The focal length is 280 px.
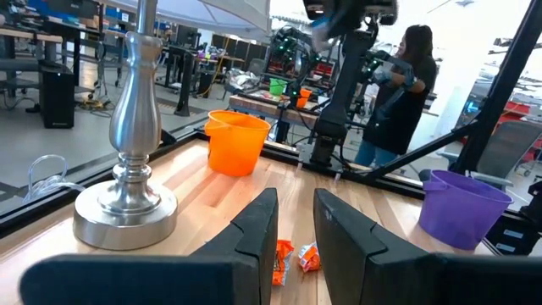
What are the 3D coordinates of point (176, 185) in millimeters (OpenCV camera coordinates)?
(-182, 57, 518)

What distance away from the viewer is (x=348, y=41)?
70.3 centimetres

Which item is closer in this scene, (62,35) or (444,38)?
(62,35)

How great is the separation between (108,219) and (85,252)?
4.3cm

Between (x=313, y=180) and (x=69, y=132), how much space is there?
3.298 meters

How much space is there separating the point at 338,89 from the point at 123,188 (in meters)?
0.570

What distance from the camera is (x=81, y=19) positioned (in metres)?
3.701

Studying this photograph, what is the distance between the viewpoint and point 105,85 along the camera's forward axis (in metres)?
4.808

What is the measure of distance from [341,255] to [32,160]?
9.882 ft

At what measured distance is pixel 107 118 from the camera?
148.13 inches

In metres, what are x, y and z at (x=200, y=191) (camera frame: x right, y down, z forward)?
(-0.137, 0.070, 0.516)

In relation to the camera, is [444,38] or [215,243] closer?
[215,243]

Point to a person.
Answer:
(398, 93)

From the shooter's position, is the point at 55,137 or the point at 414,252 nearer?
the point at 414,252

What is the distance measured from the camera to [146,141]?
341 millimetres

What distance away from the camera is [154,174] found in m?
0.535

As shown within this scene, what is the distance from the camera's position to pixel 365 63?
2.353 feet

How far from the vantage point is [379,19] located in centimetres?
48.8
